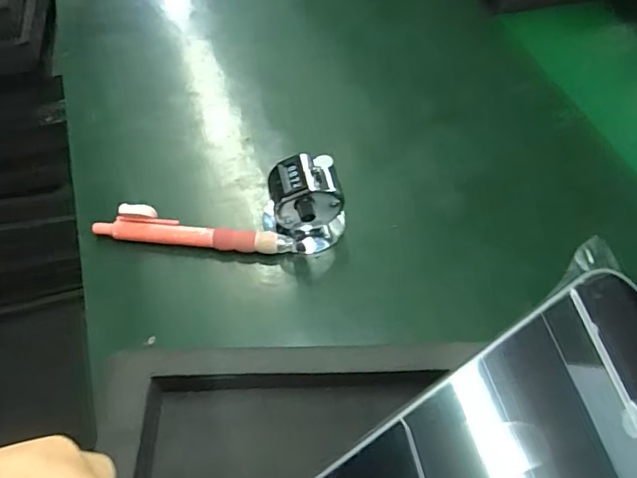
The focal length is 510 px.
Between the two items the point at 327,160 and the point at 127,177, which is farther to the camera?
the point at 127,177

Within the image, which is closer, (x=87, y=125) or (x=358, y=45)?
(x=87, y=125)

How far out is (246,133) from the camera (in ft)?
1.265

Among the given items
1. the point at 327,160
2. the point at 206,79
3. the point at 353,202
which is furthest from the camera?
the point at 206,79

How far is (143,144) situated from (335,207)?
16.4 cm

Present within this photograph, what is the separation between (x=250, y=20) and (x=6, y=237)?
21.52 inches

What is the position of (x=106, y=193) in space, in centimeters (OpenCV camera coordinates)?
(-14.7, -3.1, 35.2)

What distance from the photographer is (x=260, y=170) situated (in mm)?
368

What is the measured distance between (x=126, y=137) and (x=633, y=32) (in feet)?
1.921

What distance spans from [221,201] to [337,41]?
0.720 feet

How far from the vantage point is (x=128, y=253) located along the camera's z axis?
1.089 ft

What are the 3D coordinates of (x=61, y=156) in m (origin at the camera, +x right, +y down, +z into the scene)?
(-0.359, -0.115, 0.710)

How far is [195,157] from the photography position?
374mm

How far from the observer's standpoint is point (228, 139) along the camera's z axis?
380 millimetres

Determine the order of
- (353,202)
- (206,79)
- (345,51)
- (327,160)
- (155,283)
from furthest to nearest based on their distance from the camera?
1. (345,51)
2. (206,79)
3. (353,202)
4. (155,283)
5. (327,160)

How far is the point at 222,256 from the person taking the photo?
0.326m

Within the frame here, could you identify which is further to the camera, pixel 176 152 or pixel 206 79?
pixel 206 79

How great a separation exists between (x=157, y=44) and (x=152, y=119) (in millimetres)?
99

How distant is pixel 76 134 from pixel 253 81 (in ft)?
0.475

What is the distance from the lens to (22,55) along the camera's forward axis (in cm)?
56.3

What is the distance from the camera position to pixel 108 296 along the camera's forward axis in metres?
0.333

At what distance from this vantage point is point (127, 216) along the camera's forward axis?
321 mm

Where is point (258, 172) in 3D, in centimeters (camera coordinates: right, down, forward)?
(-4.3, -4.8, 36.7)
